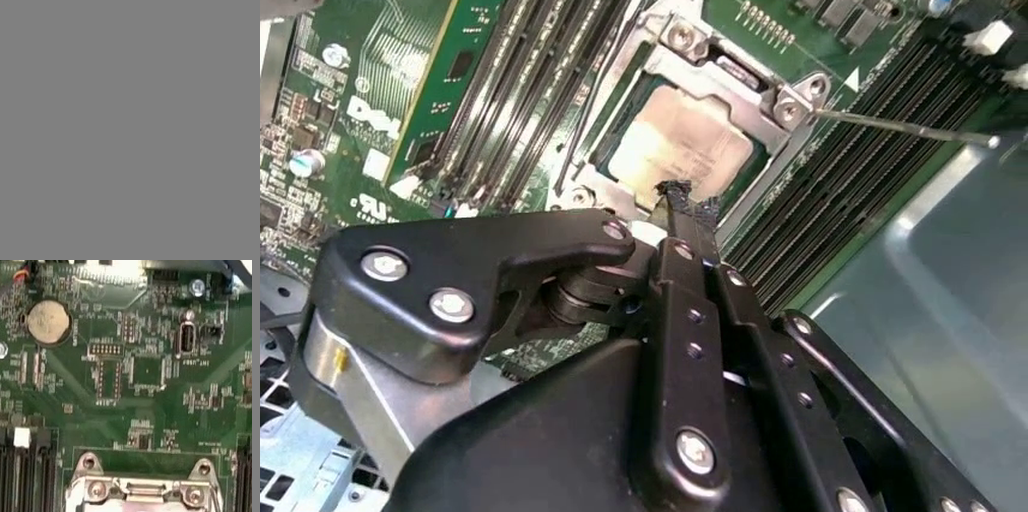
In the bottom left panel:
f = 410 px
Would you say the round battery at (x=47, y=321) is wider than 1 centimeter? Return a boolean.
True
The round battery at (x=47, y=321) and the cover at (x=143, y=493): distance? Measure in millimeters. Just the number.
93
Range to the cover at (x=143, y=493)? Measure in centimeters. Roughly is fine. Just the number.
19
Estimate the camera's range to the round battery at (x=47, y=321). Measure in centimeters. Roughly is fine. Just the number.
19
